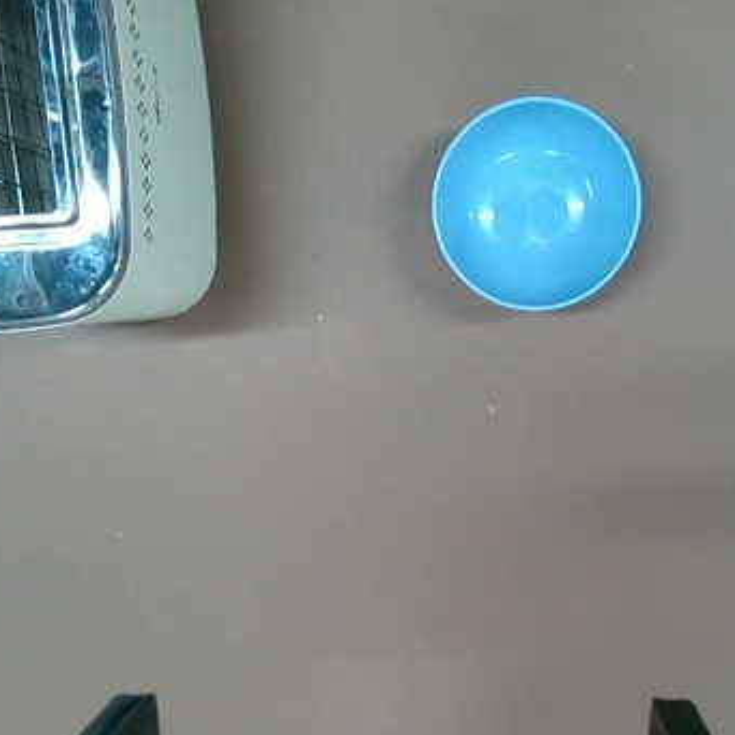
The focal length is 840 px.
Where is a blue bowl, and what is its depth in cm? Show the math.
Location: (538, 183)
Opposite edges: (537, 97), (537, 310)
Size in pixels = 310 - 97 = 213 px
True size ≈ 13.8 cm
Distance from the camera = focal length · true size / size in pixels = 840 · 13.8 / 213 = 54.4 cm
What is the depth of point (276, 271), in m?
0.597
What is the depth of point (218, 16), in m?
0.569
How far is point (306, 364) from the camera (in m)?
0.608
